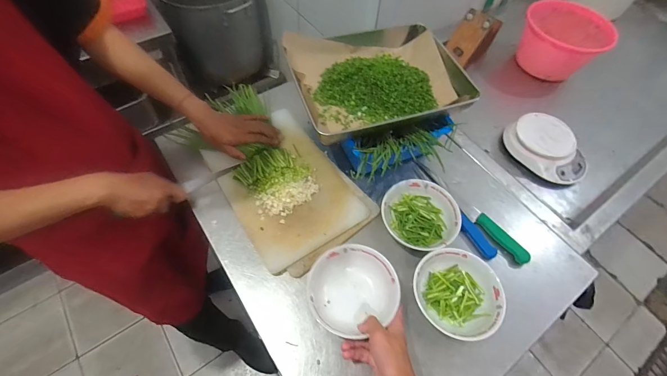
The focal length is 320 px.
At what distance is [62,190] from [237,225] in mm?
273

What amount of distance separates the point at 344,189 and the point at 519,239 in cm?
38.2

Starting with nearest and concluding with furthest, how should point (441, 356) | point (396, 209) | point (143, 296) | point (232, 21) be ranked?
point (441, 356)
point (396, 209)
point (143, 296)
point (232, 21)

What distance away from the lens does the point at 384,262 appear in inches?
21.76

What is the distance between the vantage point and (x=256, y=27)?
1.302 metres

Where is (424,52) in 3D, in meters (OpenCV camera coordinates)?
(0.212, -0.313, 0.740)

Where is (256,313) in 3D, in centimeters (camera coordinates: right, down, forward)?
(-13.6, 22.1, 56.4)

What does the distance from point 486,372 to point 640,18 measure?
4.536 ft

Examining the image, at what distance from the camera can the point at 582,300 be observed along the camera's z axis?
2.201ft

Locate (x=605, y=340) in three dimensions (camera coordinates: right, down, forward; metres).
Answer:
(1.161, 0.649, 1.364)

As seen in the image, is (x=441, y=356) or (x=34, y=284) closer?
(x=441, y=356)

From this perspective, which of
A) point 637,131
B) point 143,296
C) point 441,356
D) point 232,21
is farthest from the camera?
point 232,21

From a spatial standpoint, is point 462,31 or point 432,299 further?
point 462,31

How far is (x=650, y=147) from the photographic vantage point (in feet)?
2.610

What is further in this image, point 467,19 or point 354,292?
point 467,19

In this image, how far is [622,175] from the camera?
0.756 metres

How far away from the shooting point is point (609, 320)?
4.634ft

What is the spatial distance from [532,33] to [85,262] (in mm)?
1210

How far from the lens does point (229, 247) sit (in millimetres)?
613

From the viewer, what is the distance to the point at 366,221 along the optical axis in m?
0.652

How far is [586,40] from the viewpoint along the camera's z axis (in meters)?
0.878

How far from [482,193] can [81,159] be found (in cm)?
80.6

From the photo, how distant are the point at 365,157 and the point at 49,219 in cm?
51.1
